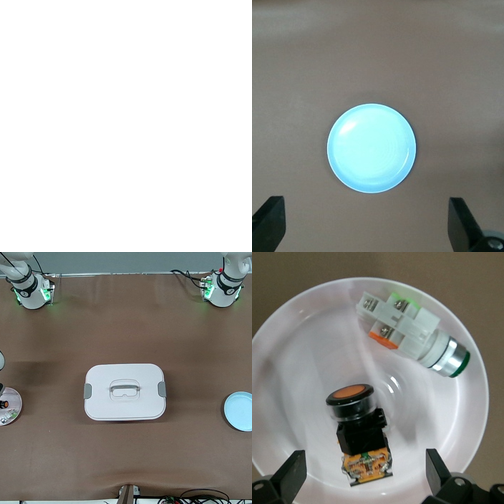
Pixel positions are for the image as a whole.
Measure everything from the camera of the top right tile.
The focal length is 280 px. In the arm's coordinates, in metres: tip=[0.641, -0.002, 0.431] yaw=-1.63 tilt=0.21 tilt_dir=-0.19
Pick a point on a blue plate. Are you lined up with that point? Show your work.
Blue plate: pixel (372, 147)
Going straight down, the gripper lands at: (374, 161)
Error right in the image ≈ -0.004 m
Error up in the image ≈ 0.032 m
Image right, in the arm's axes = (cos(yaw), sin(yaw)) = (cos(-1.63), sin(-1.63)) = (-0.059, -0.998)
Image up, in the arm's axes = (-sin(yaw), cos(yaw)) = (0.998, -0.059)
Move = error right · image right + error up · image up = -0.004 · (-0.059, -0.998) + 0.032 · (0.998, -0.059) = (0.032, 0.002) m
New position = tip + move = (0.641, -0.002) + (0.032, 0.002) = (0.673, 0.000) m
Length of the move = √(0.032² + 0.002²) = 0.032 m
Lined up (within 0.02 m)? 0.032 ≥ 0.02, so no
